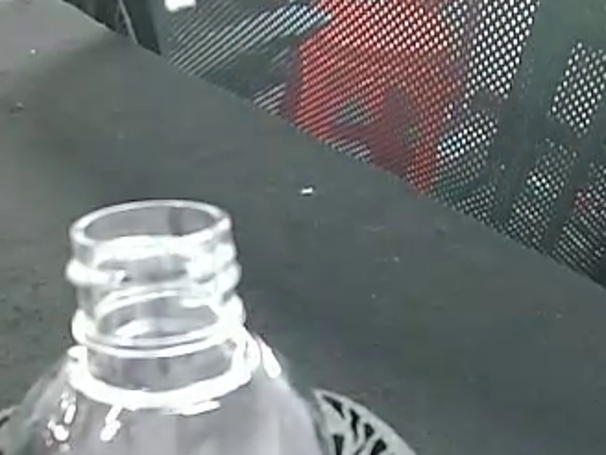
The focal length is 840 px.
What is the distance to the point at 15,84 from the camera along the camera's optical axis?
19.69 inches

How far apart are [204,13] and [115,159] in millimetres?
180

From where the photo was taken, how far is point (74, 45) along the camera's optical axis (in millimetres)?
550

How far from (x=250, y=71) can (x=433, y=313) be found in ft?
0.870

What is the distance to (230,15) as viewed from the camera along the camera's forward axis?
1.892 feet

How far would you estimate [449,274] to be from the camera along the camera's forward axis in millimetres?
413

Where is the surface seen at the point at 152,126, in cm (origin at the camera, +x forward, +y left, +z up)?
(48.3, 8.7, 5.8)

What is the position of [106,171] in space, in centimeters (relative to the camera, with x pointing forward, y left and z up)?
(44.1, 10.5, 3.0)

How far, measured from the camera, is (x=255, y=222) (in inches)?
16.67

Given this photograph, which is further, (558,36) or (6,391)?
(558,36)

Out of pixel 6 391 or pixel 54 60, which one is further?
pixel 54 60

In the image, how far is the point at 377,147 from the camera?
55.1 centimetres

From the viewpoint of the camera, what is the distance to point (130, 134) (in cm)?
47.4

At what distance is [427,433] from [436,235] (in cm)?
13.2

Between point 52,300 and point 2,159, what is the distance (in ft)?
0.380

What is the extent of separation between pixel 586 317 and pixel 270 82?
0.273 meters

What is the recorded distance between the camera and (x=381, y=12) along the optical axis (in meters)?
0.510

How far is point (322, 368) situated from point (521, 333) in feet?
0.319

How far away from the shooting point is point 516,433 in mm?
338

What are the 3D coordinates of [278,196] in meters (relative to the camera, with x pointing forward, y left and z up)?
(0.444, 0.013, 0.016)
